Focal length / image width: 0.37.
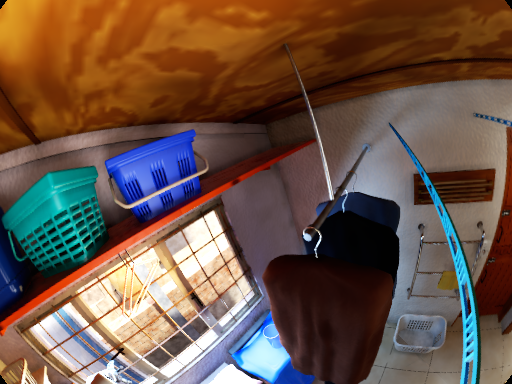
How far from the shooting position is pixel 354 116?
3.469 feet

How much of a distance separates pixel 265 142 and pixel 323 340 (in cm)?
141.5

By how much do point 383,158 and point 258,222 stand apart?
102.0cm

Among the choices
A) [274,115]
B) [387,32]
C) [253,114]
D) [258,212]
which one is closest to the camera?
[387,32]

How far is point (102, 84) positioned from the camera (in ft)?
1.19

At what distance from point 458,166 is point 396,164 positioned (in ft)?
1.52

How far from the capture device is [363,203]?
0.74 metres

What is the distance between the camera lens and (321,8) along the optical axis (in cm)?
26.7

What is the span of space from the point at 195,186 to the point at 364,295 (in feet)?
2.15

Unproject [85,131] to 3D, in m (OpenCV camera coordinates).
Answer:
(-0.793, -0.281, 0.595)

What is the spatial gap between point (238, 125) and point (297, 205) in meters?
0.87

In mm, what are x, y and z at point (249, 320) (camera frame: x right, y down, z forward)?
(-53, 1057, 1311)

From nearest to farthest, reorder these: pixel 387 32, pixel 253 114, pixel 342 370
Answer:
pixel 387 32
pixel 342 370
pixel 253 114

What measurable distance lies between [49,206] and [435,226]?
6.399 ft

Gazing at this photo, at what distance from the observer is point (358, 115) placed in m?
1.04

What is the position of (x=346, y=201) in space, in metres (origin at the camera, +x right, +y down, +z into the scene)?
(0.406, 0.043, 0.784)

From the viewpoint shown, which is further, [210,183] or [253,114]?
[253,114]

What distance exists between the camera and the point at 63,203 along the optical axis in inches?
12.49

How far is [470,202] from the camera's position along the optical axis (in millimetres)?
661

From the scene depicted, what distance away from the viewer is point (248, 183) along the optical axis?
1.38 metres

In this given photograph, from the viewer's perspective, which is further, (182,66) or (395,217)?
(395,217)

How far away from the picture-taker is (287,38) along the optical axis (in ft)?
1.30

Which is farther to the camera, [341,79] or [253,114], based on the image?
[253,114]
